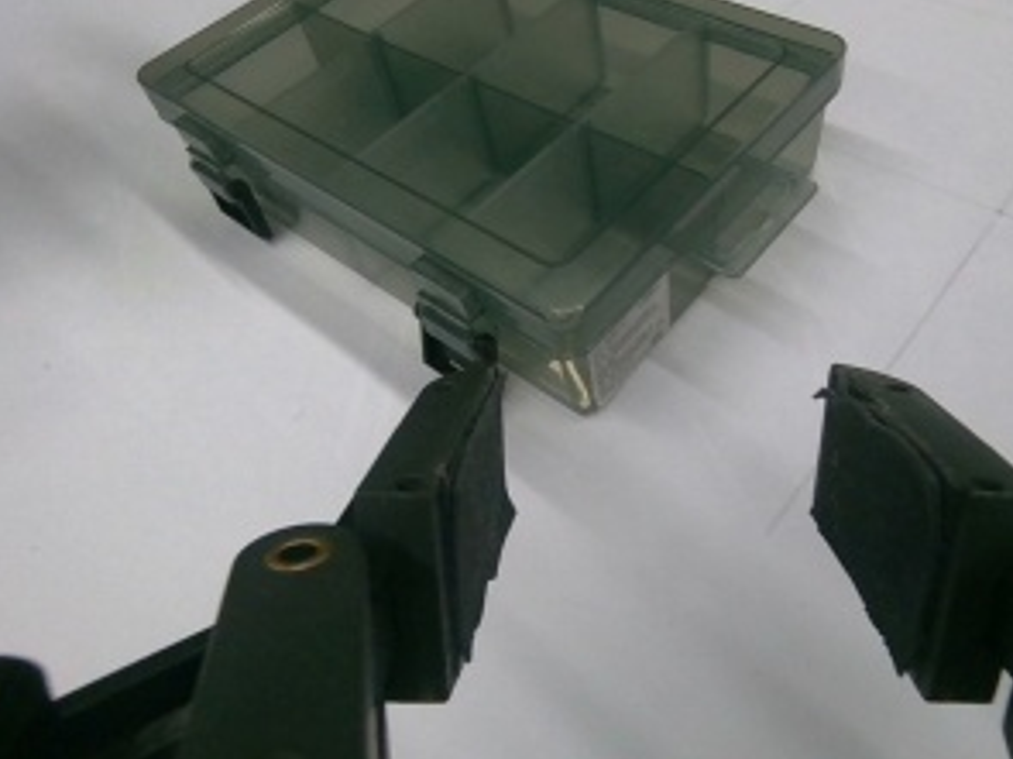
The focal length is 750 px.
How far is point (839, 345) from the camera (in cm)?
21.7
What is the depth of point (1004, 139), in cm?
25.7
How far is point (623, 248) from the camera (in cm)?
18.5
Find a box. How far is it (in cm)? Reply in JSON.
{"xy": [647, 115], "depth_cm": 23.9}
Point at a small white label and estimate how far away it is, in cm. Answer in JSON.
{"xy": [636, 331], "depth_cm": 20.5}
